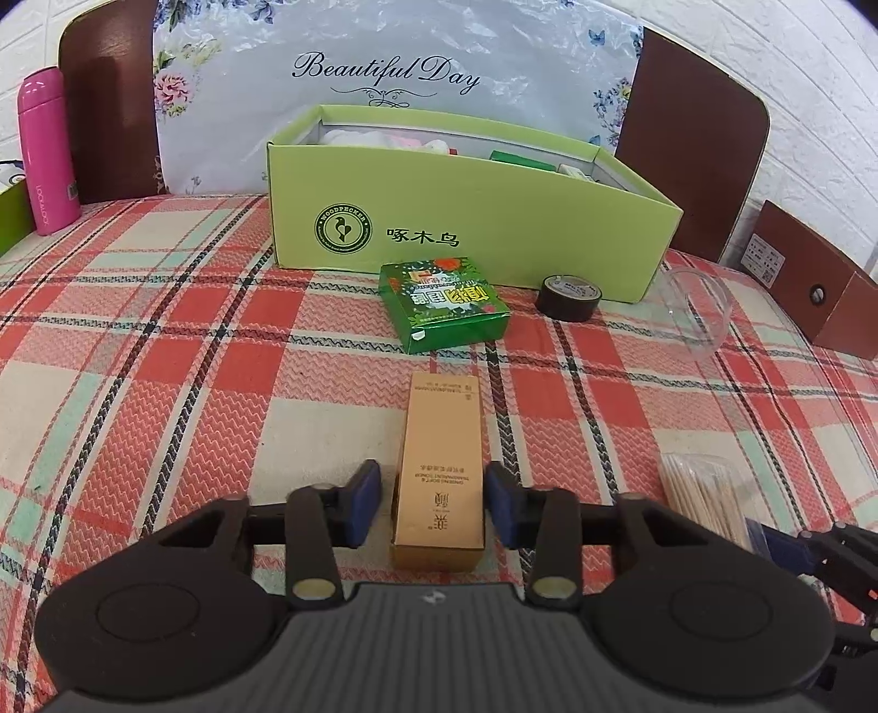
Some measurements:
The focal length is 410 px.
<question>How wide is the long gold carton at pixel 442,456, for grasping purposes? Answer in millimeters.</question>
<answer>30</answer>
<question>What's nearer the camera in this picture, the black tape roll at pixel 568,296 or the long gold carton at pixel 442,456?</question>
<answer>long gold carton</answer>
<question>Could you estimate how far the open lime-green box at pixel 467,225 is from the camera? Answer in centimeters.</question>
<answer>24.3</answer>
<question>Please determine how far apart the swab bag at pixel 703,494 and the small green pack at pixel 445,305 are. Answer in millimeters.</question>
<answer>170</answer>
